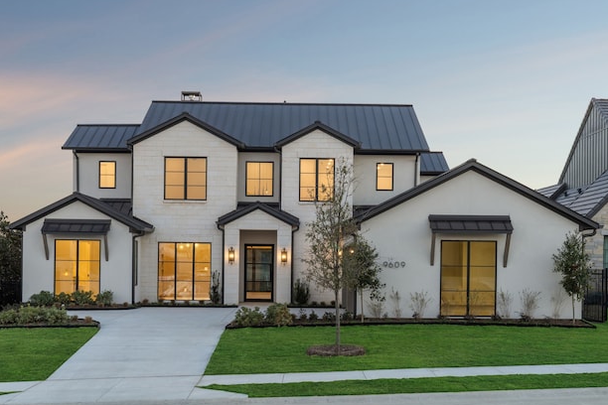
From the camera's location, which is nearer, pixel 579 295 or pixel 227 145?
pixel 579 295

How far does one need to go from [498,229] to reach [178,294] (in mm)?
13634

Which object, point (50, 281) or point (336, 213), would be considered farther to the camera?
point (50, 281)

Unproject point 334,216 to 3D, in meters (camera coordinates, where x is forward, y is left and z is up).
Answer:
(16.35, -0.83, -0.39)

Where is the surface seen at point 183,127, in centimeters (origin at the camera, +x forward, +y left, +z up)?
(2623, 532, 330)

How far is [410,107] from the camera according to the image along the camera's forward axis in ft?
103

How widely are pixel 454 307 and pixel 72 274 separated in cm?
1505

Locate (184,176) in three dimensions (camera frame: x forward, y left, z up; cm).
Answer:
(2639, 531, 117)

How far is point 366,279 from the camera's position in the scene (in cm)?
1991

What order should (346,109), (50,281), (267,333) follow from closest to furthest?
(267,333), (50,281), (346,109)

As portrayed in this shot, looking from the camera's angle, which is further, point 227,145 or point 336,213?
point 227,145

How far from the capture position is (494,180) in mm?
21092

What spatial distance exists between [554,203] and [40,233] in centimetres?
1971

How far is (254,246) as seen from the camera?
26831 mm

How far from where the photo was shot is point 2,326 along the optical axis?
18.8 m

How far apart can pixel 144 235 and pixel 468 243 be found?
44.6 ft

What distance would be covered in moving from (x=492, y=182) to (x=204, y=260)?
41.1 feet

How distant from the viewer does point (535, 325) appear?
19.8 meters

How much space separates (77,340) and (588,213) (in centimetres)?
2330

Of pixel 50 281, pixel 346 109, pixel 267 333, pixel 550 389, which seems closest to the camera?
pixel 550 389

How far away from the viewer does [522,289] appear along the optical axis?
2088 cm

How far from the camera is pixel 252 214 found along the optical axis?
25.2 m

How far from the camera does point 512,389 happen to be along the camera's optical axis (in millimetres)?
11585
